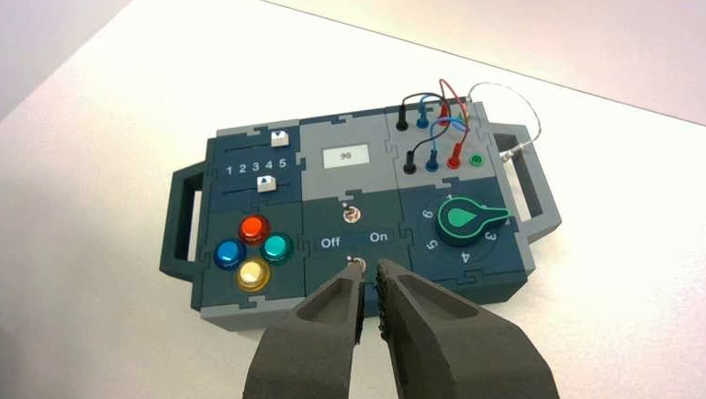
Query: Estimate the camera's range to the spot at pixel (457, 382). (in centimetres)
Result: The spot at pixel (457, 382) appears at a camera distance of 7 cm.
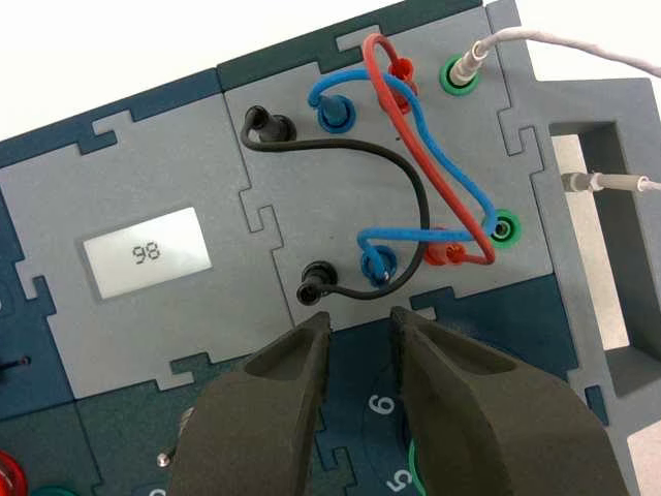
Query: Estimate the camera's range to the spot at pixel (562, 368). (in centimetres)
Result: The spot at pixel (562, 368) appears at a camera distance of 16 cm.
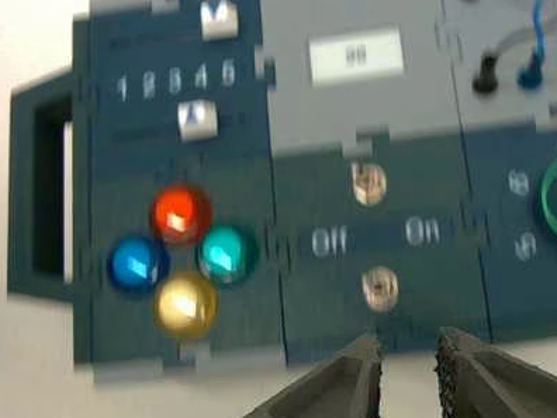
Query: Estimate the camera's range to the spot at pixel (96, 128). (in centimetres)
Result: The spot at pixel (96, 128) appears at a camera distance of 34 cm.
